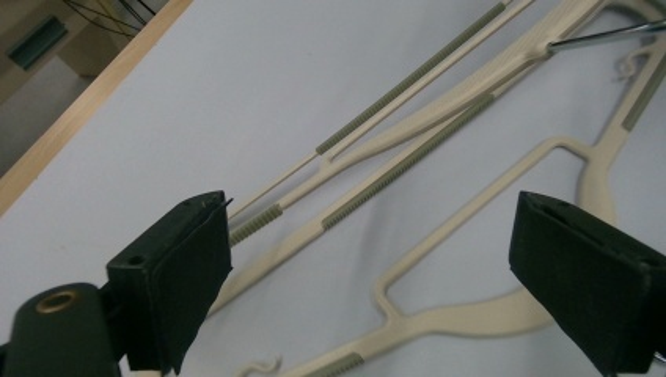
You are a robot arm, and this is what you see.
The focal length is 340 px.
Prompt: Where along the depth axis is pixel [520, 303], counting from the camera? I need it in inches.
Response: Its depth is about 6.6 inches.

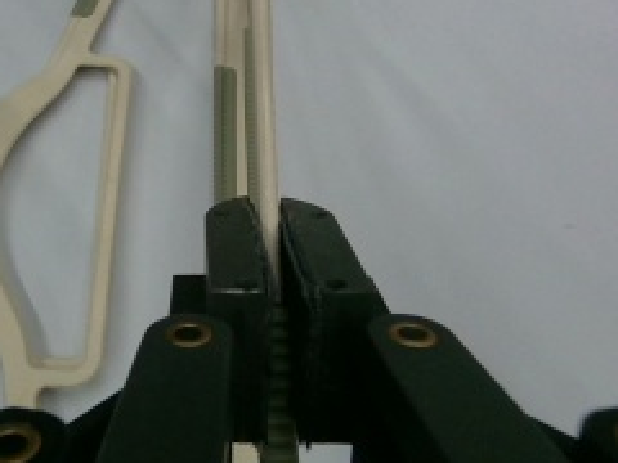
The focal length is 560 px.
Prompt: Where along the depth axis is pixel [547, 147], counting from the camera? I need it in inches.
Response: Its depth is about 12.0 inches.

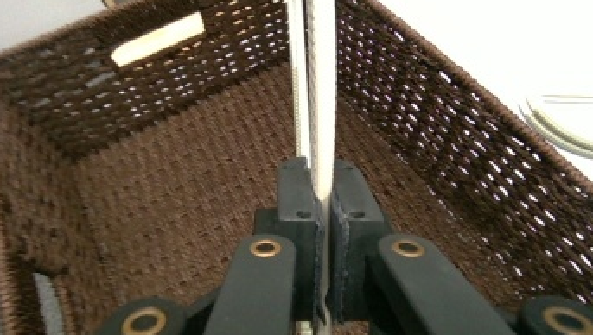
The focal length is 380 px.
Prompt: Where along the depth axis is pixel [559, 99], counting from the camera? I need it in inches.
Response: Its depth is about 14.1 inches.

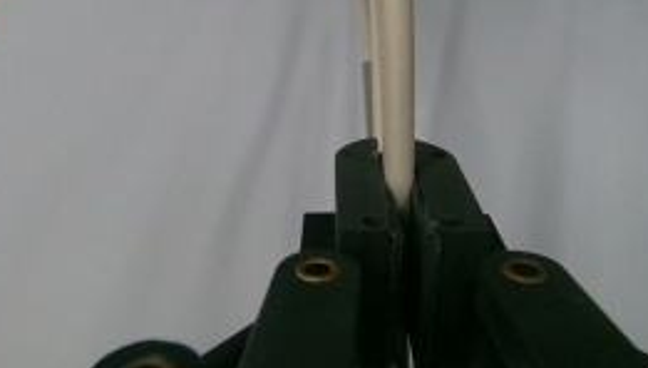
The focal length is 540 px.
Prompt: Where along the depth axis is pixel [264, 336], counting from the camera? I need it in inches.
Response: Its depth is about 2.5 inches.

